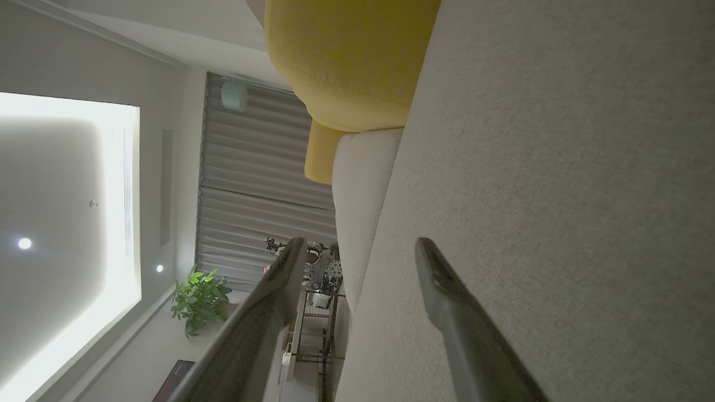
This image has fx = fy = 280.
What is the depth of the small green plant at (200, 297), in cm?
337.4
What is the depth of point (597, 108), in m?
0.13
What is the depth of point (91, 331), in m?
2.69
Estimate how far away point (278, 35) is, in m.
0.53
